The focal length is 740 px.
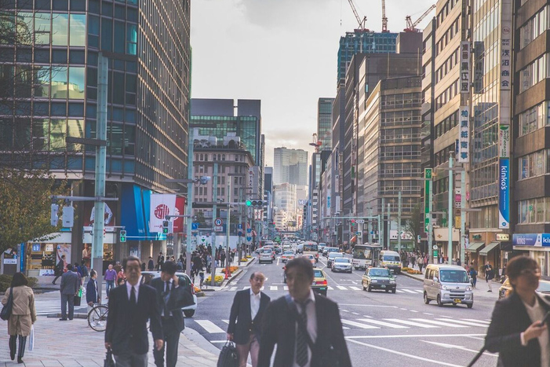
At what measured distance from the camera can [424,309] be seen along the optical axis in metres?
33.3

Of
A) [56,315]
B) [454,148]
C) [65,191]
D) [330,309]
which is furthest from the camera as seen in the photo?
[454,148]

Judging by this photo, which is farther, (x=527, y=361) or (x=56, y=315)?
(x=56, y=315)

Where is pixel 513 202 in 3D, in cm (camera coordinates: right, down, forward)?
(1866, 147, 5765)

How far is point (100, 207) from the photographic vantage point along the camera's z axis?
1019 inches

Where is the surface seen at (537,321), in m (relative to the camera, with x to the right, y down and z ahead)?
(2.18, 1.14, 6.09)

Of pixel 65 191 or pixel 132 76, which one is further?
pixel 132 76

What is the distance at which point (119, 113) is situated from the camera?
61606 millimetres

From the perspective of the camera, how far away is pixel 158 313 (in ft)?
30.7

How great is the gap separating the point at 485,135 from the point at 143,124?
98.7ft

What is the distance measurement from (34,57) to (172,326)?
3962 cm

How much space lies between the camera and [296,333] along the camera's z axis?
19.0 feet

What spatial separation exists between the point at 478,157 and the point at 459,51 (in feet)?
38.8

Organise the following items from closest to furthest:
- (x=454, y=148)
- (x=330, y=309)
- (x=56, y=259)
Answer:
(x=330, y=309) < (x=56, y=259) < (x=454, y=148)

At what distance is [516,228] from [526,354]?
53999 mm

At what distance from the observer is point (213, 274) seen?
1952 inches

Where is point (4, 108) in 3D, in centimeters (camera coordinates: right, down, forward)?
(-1634, -450, 4482)

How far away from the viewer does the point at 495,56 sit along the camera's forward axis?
61.0 m

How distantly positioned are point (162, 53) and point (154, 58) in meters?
6.28

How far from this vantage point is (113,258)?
2377 inches

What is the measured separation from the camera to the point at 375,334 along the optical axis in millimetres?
22085

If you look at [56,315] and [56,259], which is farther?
[56,259]

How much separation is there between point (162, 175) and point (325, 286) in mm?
41021
